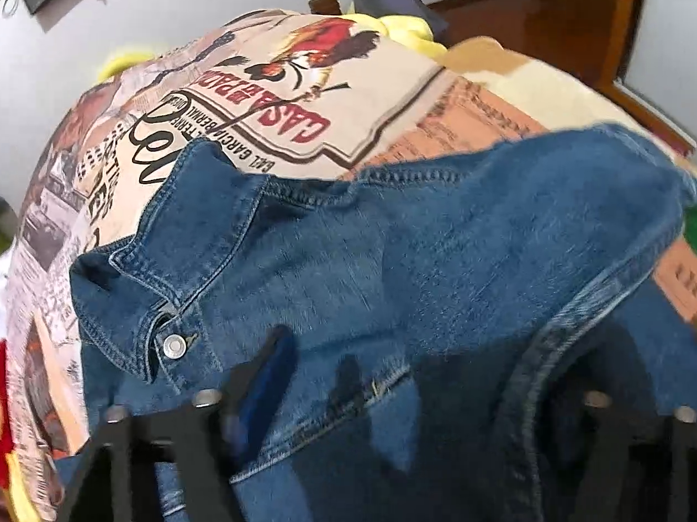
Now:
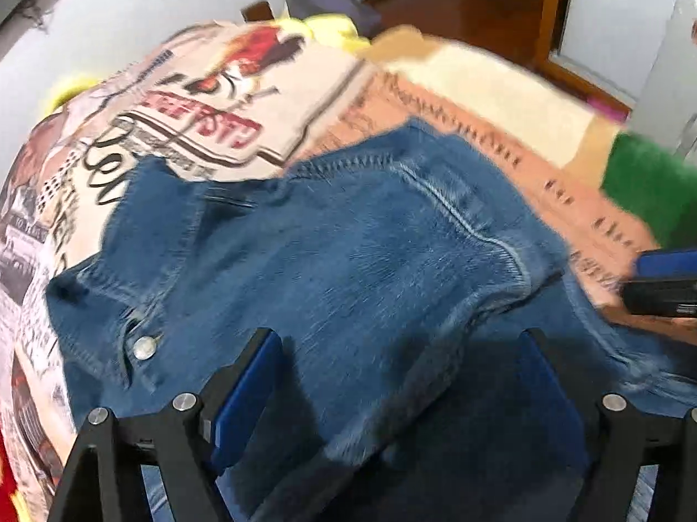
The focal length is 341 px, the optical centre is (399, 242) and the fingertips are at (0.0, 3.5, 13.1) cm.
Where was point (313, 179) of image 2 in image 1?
[387, 188]
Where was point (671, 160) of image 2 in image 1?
out of view
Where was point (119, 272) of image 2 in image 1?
[155, 260]
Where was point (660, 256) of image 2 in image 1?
out of view
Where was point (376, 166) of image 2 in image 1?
[459, 184]
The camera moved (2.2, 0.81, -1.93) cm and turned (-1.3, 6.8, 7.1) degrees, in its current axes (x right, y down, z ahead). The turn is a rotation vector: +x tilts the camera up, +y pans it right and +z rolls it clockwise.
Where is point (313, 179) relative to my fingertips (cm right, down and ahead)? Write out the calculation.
Match in image 1: (387, 188)
Lens distortion: too large to triangulate
Depth ≈ 23.0 cm
Right of the camera ≈ -6.0 cm
Down from the camera ≈ -4.4 cm
From the fingertips = (right, down, depth) - fingertips = (-6.0, -4.4, 23.0) - (0.0, 3.5, 13.1) = (-6.0, -7.9, 9.9) cm
Between the fingers? no
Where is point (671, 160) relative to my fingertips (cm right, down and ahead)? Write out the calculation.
Match in image 1: out of view, so can't triangulate
Depth ≈ 21.4 cm
Right of the camera ≈ 23.1 cm
Down from the camera ≈ -6.9 cm
From the fingertips = (right, down, depth) - fingertips = (23.1, -6.9, 21.4) - (0.0, 3.5, 13.1) = (23.1, -10.4, 8.3) cm
Between the fingers? no
